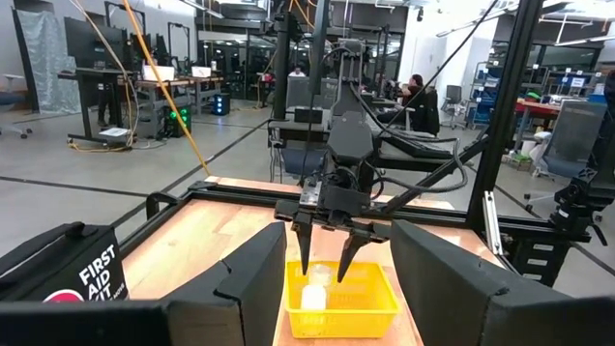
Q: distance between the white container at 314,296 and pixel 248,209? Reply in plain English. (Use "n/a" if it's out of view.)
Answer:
I'd say 413mm.
